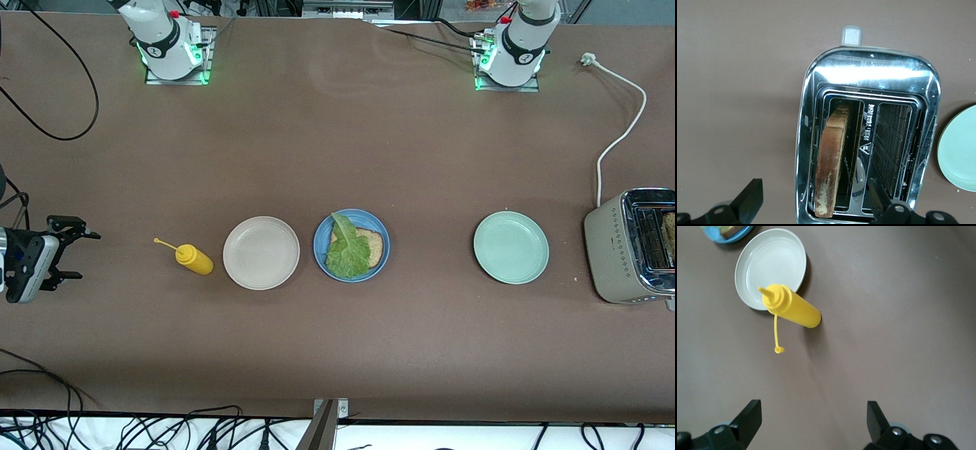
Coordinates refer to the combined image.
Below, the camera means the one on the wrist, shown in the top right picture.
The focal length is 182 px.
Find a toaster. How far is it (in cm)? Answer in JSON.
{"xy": [812, 117], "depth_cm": 19.4}
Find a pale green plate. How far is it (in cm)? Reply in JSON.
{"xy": [959, 156], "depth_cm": 39.1}
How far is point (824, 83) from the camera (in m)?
0.187
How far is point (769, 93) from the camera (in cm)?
37.3
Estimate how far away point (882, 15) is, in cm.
34.2
